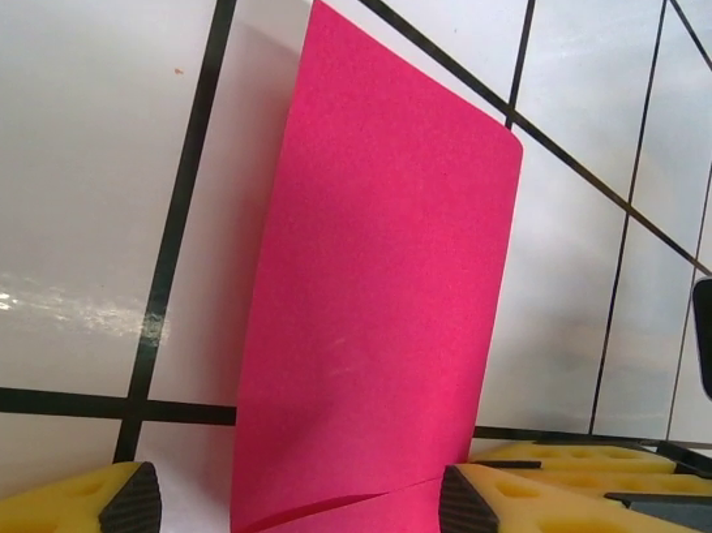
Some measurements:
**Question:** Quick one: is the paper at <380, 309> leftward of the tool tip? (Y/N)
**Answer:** N

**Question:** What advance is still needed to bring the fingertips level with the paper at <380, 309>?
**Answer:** ~4.0 cm

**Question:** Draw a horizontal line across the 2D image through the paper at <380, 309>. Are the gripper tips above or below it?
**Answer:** below

